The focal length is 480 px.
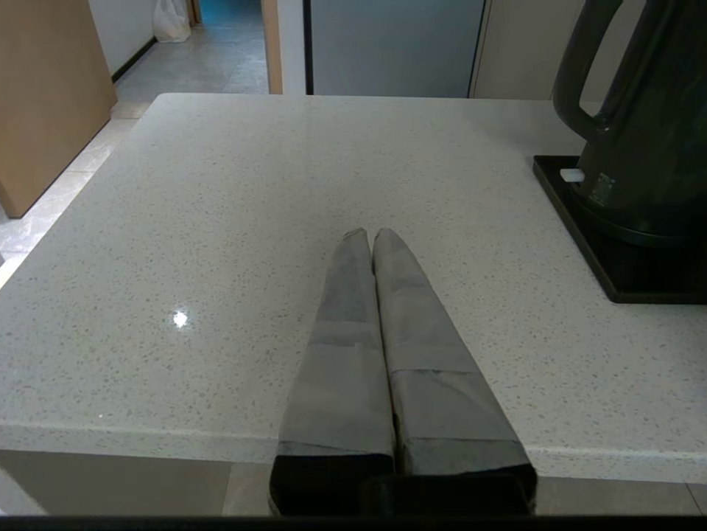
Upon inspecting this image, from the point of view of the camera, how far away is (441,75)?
6.201ft

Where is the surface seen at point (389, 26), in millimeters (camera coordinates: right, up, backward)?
(133, 884, -1792)

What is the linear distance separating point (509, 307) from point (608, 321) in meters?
0.081

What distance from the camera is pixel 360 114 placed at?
0.729 m

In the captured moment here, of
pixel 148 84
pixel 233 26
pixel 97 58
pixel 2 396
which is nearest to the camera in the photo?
pixel 2 396

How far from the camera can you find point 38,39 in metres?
2.132

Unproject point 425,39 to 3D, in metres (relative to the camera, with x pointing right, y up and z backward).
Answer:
(0.266, 0.844, -1.814)

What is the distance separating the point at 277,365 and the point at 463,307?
169mm

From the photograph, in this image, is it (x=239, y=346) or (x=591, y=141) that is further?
(x=591, y=141)

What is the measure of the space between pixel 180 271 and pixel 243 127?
12.38 inches

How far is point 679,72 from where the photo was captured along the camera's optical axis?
404mm

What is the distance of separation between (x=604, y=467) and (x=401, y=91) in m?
1.804

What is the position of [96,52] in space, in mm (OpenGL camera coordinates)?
(-1492, 1236, -2702)

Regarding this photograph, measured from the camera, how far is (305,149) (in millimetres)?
640

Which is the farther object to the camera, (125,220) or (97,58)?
(97,58)

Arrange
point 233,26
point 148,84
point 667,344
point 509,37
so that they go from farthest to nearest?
point 233,26 > point 148,84 > point 509,37 > point 667,344

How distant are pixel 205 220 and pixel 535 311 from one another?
1.124ft

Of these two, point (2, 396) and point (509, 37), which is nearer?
point (2, 396)

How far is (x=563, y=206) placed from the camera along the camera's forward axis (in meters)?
0.520

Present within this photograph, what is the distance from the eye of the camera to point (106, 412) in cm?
33.5

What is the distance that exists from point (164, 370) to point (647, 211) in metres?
0.458

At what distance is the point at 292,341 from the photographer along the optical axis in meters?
0.389

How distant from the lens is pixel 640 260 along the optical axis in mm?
461
